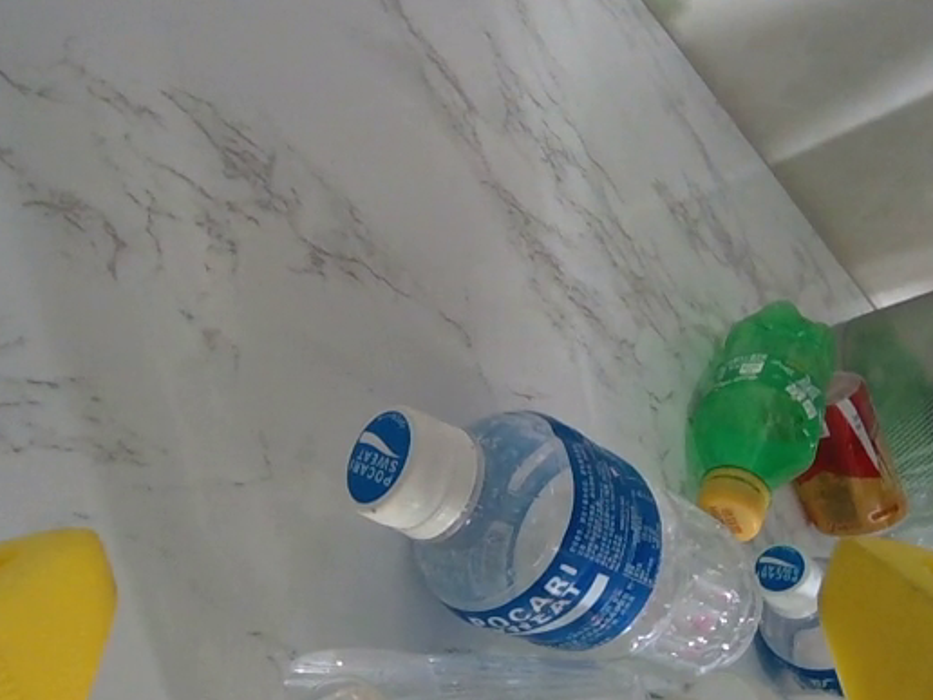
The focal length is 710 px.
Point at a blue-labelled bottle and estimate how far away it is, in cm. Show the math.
Pixel: (561, 543)
Edge pixels: (521, 639), (585, 437)
Apparent size = sqrt((585 - 521)**2 + (639 - 437)**2) = 212 px
True size ~ 5.9 cm
Depth = focal length * true size / apparent size = 710 * 5.9 / 212 = 19.8 cm
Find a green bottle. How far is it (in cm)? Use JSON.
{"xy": [760, 398], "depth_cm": 35.0}
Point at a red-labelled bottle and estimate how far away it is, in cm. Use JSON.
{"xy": [850, 462], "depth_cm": 43.2}
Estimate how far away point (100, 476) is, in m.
0.162
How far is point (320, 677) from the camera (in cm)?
18.4
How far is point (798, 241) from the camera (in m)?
0.636
